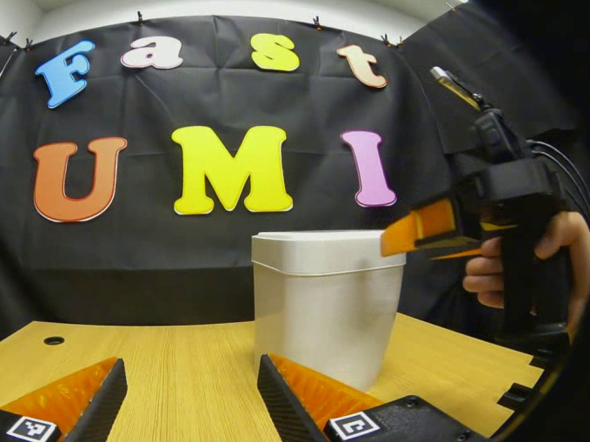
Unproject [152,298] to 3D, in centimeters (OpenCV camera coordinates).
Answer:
(-34.7, 22.1, 59.9)

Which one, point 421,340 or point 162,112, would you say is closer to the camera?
point 421,340

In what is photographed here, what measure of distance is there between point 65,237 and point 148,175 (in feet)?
0.968

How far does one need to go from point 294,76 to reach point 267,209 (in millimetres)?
574

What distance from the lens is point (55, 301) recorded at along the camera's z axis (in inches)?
19.25

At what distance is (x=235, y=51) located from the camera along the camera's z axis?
815 mm

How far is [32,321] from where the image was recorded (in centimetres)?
45.2

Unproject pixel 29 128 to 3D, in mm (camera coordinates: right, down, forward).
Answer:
(-754, -371, 514)

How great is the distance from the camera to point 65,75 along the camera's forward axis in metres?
0.574

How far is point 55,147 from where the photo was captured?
54.9 cm

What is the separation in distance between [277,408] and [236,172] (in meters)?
0.702

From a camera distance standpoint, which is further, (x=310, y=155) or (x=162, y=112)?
(x=310, y=155)

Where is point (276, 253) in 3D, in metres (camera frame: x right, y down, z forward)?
(-0.021, 0.042, 0.321)

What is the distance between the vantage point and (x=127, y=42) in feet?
2.217

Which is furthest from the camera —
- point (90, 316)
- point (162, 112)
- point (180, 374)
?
point (162, 112)

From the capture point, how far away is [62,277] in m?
0.506

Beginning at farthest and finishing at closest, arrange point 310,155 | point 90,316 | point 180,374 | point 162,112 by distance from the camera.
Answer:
point 310,155
point 162,112
point 90,316
point 180,374

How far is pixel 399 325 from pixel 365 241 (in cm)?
47.6

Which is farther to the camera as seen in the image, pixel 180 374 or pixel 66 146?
pixel 66 146

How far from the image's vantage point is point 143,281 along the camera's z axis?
1.955 ft

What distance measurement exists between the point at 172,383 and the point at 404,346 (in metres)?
0.460

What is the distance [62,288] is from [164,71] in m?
0.819

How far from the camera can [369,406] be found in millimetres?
91
